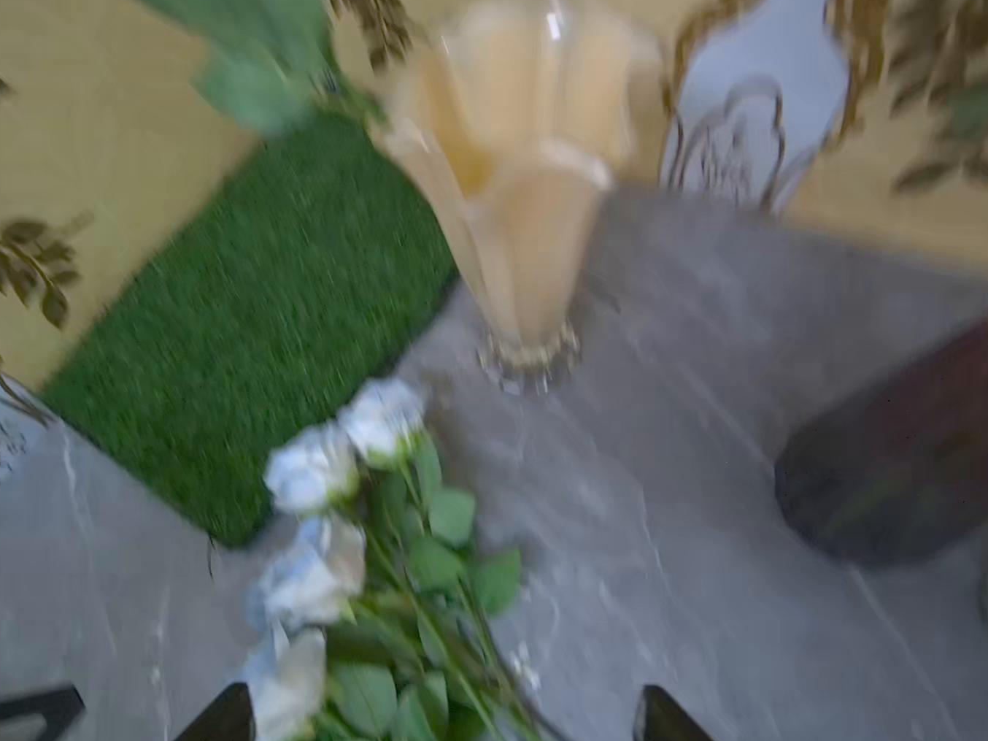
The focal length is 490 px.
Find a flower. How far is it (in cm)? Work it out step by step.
Location: (311, 468)
Opposite edges: (269, 489), (352, 452)
Size in pixels = √((352 − 269)² + (489 − 452)²) = 91 px
True size ≈ 6.4 cm
Depth = focal length × true size / size in pixels = 490 × 6.4 / 91 = 34.5 cm
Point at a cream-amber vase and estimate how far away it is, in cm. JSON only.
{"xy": [506, 78], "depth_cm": 28.7}
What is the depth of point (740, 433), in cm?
38.8
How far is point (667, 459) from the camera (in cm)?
38.8
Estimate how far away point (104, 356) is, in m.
0.52
